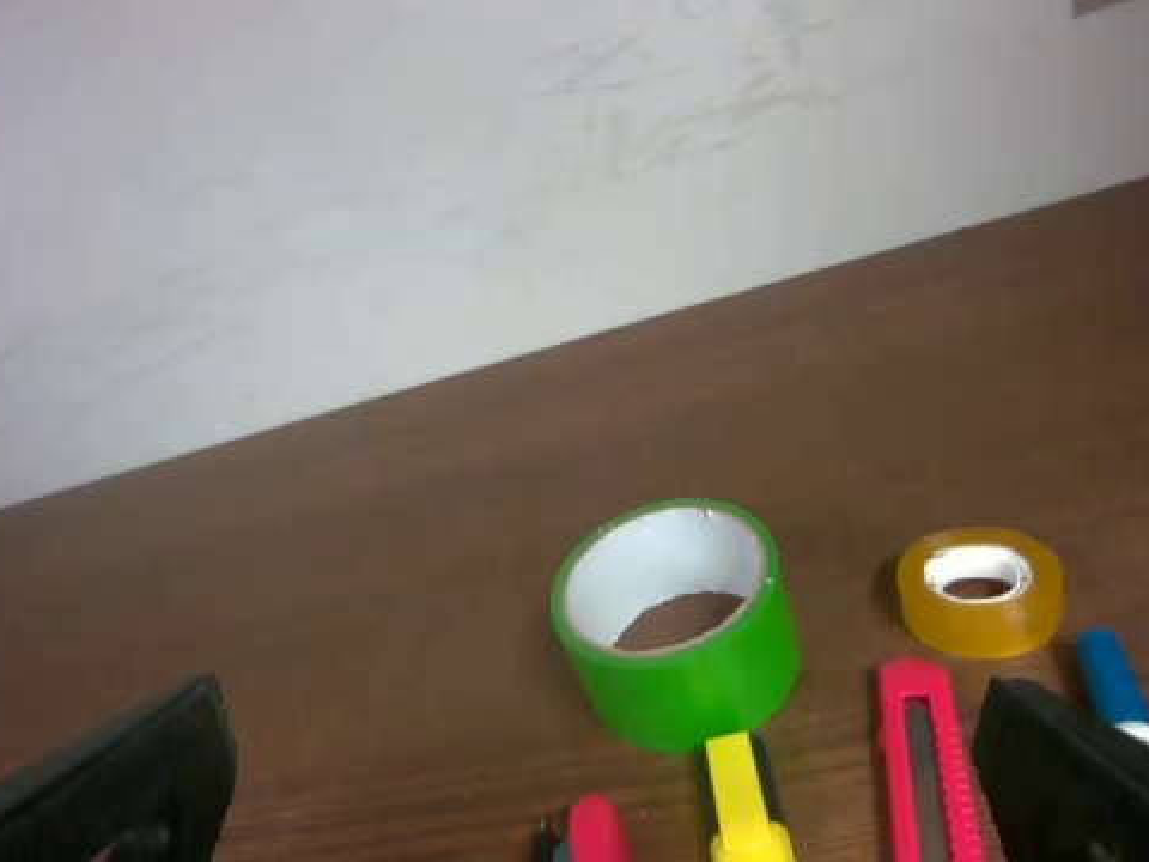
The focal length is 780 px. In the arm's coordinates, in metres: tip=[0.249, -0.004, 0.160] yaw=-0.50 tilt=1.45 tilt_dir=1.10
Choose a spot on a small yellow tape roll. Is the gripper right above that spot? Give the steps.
Small yellow tape roll: at (996, 626)
Where the gripper would land: below the picture
Offset right in the picture ≈ 0.095 m
Offset up in the picture ≈ 0.136 m
Picture right, in the arm's axes = (cos(yaw), sin(yaw)) = (cos(-0.50), sin(-0.50)) = (0.878, -0.479)
Picture up, in the arm's axes = (-sin(yaw), cos(yaw)) = (0.479, 0.878)
Move = offset right × picture right + offset up × picture up = 0.095 × (0.878, -0.479) + 0.136 × (0.479, 0.878) = (0.149, 0.074) m
New position = tip + move = (0.249, -0.004) + (0.149, 0.074) = (0.398, 0.070) m
Distance to move = √(0.149² + 0.074²) = 0.166 m
Lined up (within 0.02 m)? 0.166 ≥ 0.02, so no
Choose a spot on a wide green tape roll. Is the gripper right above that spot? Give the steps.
Wide green tape roll: at (683, 693)
Where the gripper would land: below the picture
Offset right in the picture ≈ -0.017 m
Offset up in the picture ≈ 0.118 m
Picture right, in the arm's axes = (cos(yaw), sin(yaw)) = (cos(-0.50), sin(-0.50)) = (0.878, -0.479)
Picture up, in the arm's axes = (-sin(yaw), cos(yaw)) = (0.479, 0.878)
Move = offset right × picture right + offset up × picture up = -0.017 × (0.878, -0.479) + 0.118 × (0.479, 0.878) = (0.042, 0.112) m
New position = tip + move = (0.249, -0.004) + (0.042, 0.112) = (0.291, 0.108) m
Distance to move = √(0.042² + 0.112²) = 0.120 m
Lined up (within 0.02 m)? 0.120 ≥ 0.02, so no
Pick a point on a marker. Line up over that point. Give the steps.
Marker: at (1121, 705)
Where the gripper would land: below the picture
Offset right in the picture ≈ 0.117 m
Offset up in the picture ≈ 0.097 m
Picture right, in the arm's axes = (cos(yaw), sin(yaw)) = (cos(-0.50), sin(-0.50)) = (0.878, -0.479)
Picture up, in the arm's axes = (-sin(yaw), cos(yaw)) = (0.479, 0.878)
Move = offset right × picture right + offset up × picture up = 0.117 × (0.878, -0.479) + 0.097 × (0.479, 0.878) = (0.149, 0.029) m
New position = tip + move = (0.249, -0.004) + (0.149, 0.029) = (0.398, 0.025) m
Distance to move = √(0.149² + 0.029²) = 0.152 m
Lined up already (within 0.02 m)? 0.152 ≥ 0.02, so no
